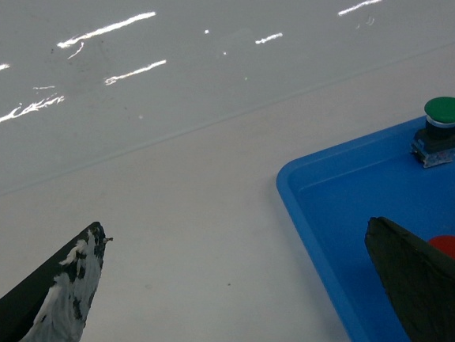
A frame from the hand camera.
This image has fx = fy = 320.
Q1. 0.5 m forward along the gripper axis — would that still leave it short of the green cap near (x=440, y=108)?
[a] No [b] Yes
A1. a

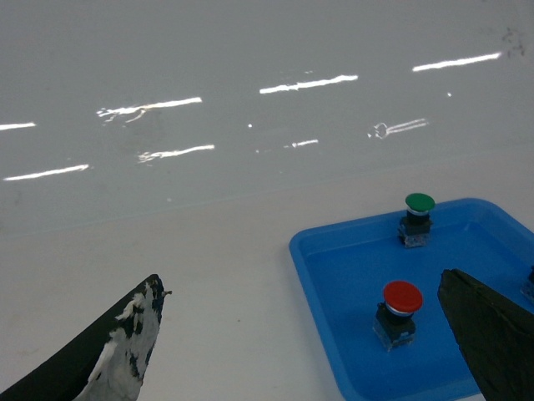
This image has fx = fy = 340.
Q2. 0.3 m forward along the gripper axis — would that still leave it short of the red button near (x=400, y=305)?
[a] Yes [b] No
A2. b

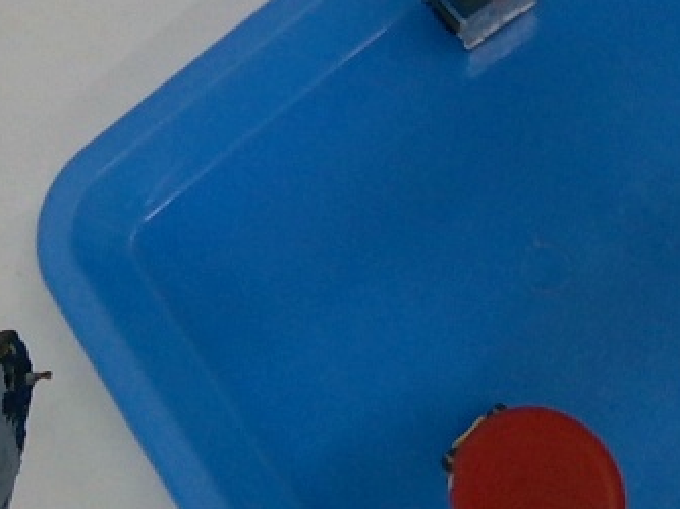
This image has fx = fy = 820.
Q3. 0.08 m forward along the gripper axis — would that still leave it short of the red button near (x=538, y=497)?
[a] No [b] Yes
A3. a

